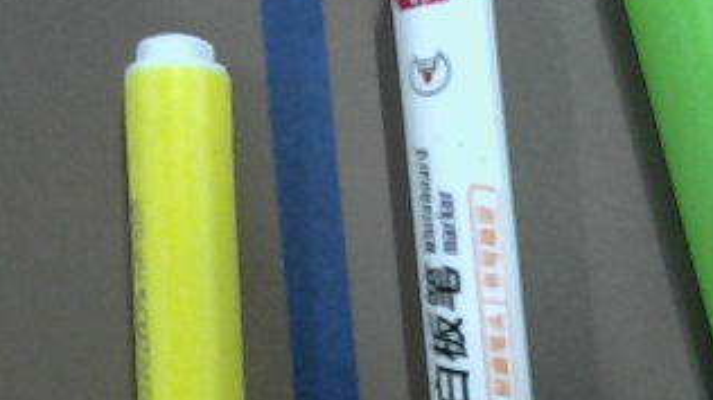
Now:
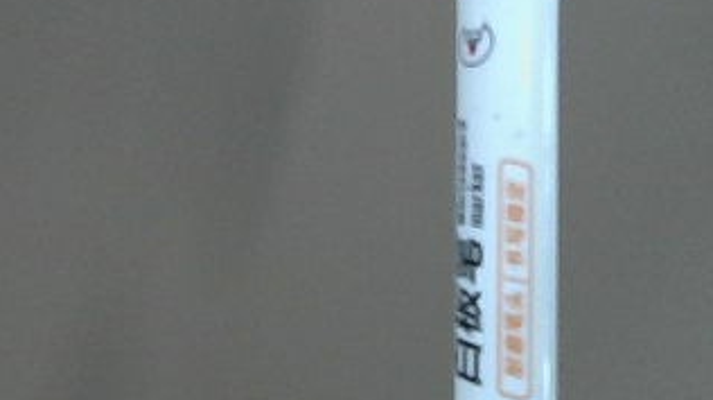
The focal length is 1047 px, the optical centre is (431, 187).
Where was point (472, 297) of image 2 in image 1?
moved
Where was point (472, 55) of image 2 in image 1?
moved
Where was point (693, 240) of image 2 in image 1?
out of view
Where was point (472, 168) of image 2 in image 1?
moved
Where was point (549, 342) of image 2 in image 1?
moved
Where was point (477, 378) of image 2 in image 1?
moved
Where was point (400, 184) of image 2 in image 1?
out of view
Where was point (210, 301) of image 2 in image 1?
out of view
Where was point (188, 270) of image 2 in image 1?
out of view
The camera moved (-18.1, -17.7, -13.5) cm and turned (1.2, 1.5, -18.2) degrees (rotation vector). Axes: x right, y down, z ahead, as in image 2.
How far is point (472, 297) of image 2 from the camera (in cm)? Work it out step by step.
Same point in image 1: it moved, so can't triangulate
Depth by eye ≈ 13.5 cm
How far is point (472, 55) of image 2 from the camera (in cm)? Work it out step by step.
Same point in image 1: it moved, so can't triangulate
Depth by eye ≈ 13.7 cm
